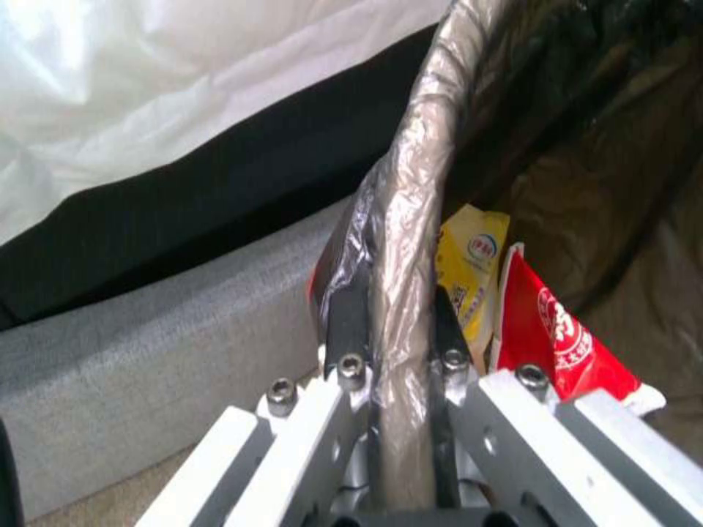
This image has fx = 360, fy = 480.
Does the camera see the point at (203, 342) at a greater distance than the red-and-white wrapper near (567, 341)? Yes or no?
yes
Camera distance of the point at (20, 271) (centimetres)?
27.1 cm
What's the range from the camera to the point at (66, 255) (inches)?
11.1 in
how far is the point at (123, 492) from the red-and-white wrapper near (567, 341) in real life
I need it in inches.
17.9 in
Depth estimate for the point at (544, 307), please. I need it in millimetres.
175 mm
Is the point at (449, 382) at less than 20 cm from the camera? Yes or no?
yes
